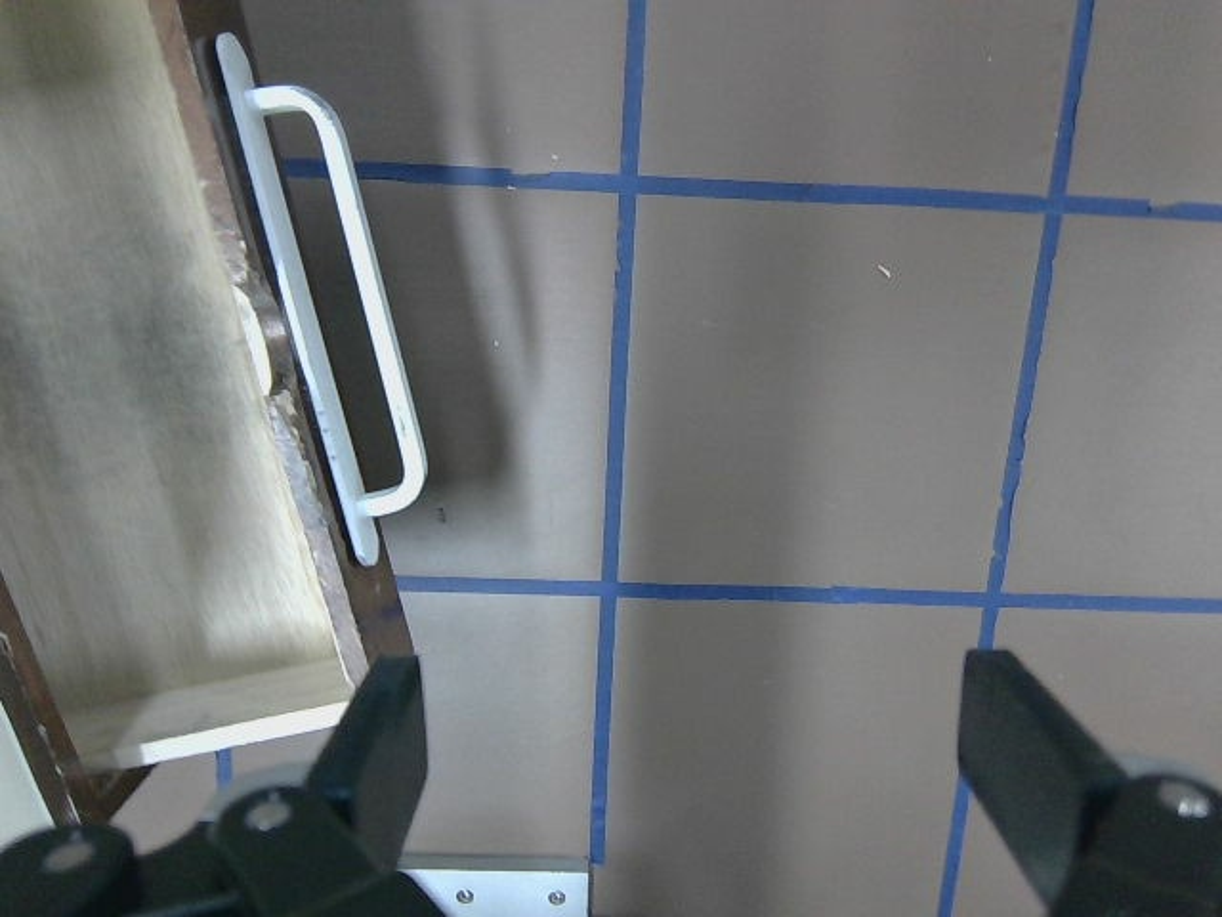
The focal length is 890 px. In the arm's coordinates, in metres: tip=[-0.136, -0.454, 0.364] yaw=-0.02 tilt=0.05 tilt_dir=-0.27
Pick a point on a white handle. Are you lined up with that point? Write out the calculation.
White handle: at (252, 104)
Where the gripper would land: (629, 386)
Gap right in the picture ≈ -0.139 m
Gap up in the picture ≈ 0.129 m
Picture right, in the arm's axes = (cos(yaw), sin(yaw)) = (cos(-0.02), sin(-0.02)) = (1.000, -0.020)
Picture up, in the arm's axes = (-sin(yaw), cos(yaw)) = (0.020, 1.000)
Move = gap right × picture right + gap up × picture up = -0.139 × (1.000, -0.020) + 0.129 × (0.020, 1.000) = (-0.136, 0.132) m
New position = tip + move = (-0.136, -0.454) + (-0.136, 0.132) = (-0.272, -0.322) m
Length of the move = √((-0.136)² + 0.132²) = 0.190 m
Lined up (within 0.02 m)? 0.190 ≥ 0.02, so no
